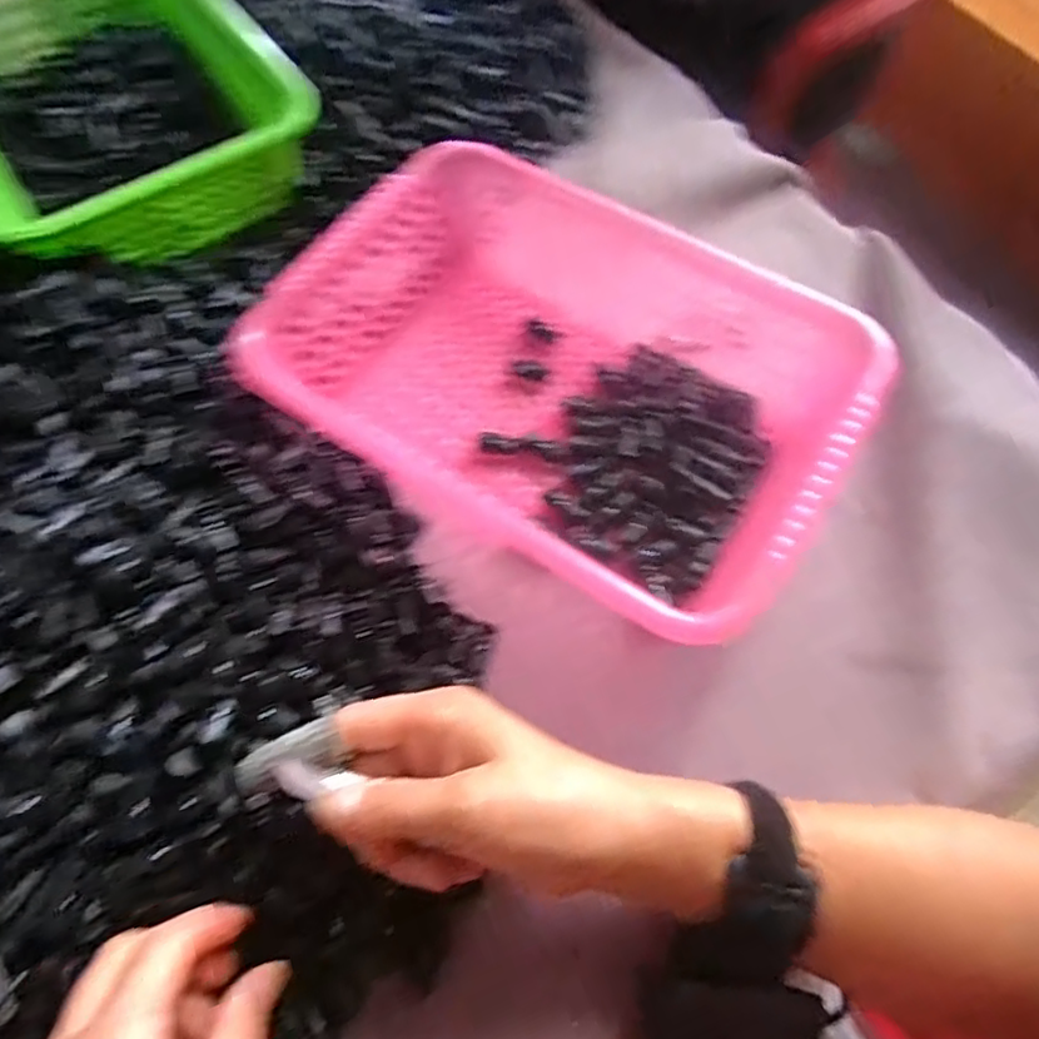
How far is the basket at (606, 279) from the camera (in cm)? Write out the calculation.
Edges: (311, 244), (825, 510)
Actual span ≈ 33.5 cm
Apparent span = √((825 − 311)² + (510 − 244)²) = 579 px
Focal length ≈ 740 px
Distance = focal length × actual span ÷ apparent span = 740 × 33.5 ÷ 579 = 42.8 cm
